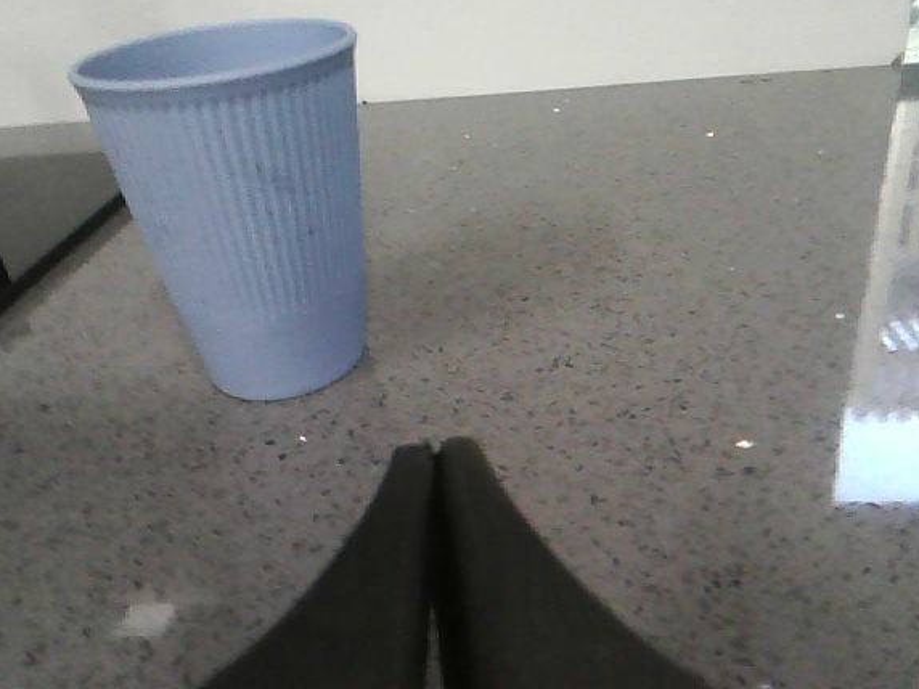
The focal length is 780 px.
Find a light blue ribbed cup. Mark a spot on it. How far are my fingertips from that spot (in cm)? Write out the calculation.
Where the fingertips would meet: at (446, 500), depth ≈ 11.7 cm
Light blue ribbed cup: at (227, 122), depth ≈ 20.4 cm
Ahead = object depth - fingertip depth = 20.4 - 11.7 = 8.7 cm
Right of the fingertips ≈ -5.6 cm
Down from the fingertips ≈ -7.4 cm
Total distance = √(ahead² + right² + down²) = √(8.7² + (-5.6)² + (-7.4)²) = 12.7 cm
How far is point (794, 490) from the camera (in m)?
0.200
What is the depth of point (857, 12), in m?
0.501
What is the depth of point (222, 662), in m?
0.173
